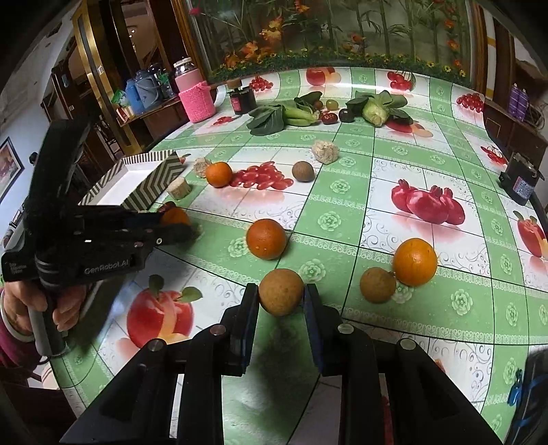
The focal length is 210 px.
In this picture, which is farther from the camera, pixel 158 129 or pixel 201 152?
pixel 158 129

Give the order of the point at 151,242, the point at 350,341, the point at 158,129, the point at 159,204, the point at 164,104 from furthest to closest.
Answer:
the point at 158,129 > the point at 164,104 > the point at 159,204 > the point at 151,242 > the point at 350,341

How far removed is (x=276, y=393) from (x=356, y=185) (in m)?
0.199

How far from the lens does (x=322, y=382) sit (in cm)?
10.4

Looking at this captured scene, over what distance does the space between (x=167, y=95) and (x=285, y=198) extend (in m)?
1.699

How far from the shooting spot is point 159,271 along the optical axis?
180 millimetres

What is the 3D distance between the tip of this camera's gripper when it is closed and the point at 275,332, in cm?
2.8

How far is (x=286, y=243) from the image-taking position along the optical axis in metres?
0.176

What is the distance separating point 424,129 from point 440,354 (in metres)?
0.356

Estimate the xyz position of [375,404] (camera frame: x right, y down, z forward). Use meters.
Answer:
(0.026, 0.046, 0.039)

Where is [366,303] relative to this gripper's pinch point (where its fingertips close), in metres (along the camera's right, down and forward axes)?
(0.059, 0.010, 0.003)

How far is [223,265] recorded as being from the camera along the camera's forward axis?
17.3 cm

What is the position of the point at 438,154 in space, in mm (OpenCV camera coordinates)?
(230, -117, 223)

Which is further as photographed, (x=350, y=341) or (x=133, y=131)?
(x=133, y=131)

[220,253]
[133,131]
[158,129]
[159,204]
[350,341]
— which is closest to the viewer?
[350,341]

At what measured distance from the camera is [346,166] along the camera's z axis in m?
0.229

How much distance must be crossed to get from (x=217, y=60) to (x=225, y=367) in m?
1.632

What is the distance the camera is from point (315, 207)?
196mm

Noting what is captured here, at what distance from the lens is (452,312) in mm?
109

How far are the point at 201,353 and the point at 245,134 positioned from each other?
1.161 feet

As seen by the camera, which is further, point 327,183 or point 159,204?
point 159,204

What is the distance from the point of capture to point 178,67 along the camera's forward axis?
1.158ft

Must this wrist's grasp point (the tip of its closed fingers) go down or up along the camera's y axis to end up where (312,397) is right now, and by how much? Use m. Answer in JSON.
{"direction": "down", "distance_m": 0.061}

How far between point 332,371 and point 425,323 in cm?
9.6

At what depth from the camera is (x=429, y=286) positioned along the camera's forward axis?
0.415 feet

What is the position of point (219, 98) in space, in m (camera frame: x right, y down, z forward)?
(-0.193, -0.442, 0.554)

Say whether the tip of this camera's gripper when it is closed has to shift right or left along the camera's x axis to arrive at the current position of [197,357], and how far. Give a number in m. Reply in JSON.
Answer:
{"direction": "left", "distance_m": 0.029}
